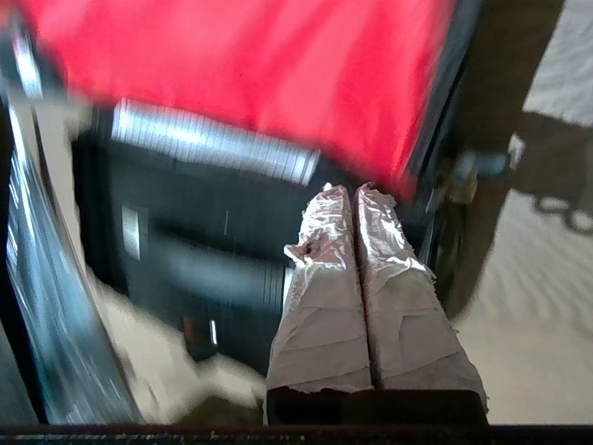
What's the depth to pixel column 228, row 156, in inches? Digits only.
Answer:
10.7
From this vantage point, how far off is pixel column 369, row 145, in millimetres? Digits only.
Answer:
222
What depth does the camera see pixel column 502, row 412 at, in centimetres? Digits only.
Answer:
39.9
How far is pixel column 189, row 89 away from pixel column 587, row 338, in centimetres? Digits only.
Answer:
39.3
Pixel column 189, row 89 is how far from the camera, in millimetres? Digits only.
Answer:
279
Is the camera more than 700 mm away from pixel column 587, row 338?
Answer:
No
